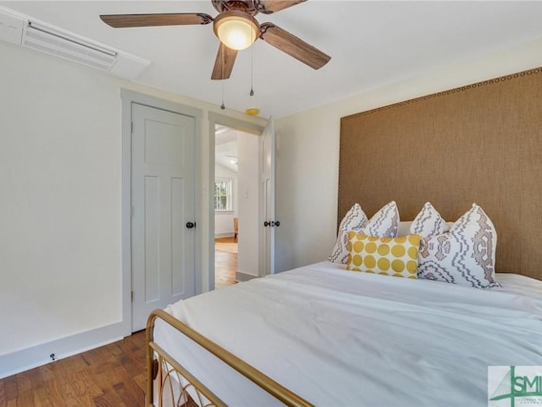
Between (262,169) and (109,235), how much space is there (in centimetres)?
185

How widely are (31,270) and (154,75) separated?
1826 millimetres

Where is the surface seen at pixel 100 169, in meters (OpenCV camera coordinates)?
(-1.45, -0.29, 2.39)

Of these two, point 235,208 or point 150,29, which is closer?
point 150,29

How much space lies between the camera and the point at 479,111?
2.01 m

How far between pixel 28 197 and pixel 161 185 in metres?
1.00

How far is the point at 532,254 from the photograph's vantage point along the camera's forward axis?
1777 mm

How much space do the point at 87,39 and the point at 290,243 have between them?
8.83 feet

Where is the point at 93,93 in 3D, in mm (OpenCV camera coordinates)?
(-1485, -923, 2351)

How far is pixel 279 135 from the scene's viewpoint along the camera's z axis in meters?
3.64

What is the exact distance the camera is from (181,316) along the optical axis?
1.25 meters

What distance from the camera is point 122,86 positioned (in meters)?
2.51

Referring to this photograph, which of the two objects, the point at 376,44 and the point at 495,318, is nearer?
the point at 495,318

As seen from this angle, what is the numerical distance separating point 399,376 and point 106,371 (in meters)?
2.09

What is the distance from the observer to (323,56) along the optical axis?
161 cm

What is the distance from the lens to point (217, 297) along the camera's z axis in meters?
1.39

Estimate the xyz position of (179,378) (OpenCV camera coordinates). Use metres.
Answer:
(-0.38, 0.74, 1.18)

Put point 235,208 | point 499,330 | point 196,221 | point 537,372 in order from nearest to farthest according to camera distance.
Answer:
point 537,372, point 499,330, point 196,221, point 235,208

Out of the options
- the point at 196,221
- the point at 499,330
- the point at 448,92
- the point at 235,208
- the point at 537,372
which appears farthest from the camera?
the point at 235,208

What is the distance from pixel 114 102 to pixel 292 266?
254cm

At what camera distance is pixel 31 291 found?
207cm

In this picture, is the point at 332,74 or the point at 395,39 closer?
the point at 395,39

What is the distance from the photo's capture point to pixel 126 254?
8.28 ft
